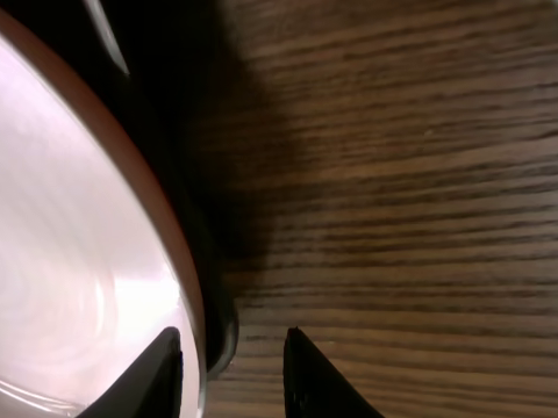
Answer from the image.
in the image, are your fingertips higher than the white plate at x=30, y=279 No.
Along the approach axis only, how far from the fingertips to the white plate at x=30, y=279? The approach-axis offset between the TCP and the white plate at x=30, y=279 is 3.6 cm.
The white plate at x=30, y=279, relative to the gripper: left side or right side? To reach the white plate at x=30, y=279, the hand has to go left.
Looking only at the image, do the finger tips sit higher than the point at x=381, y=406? Yes.
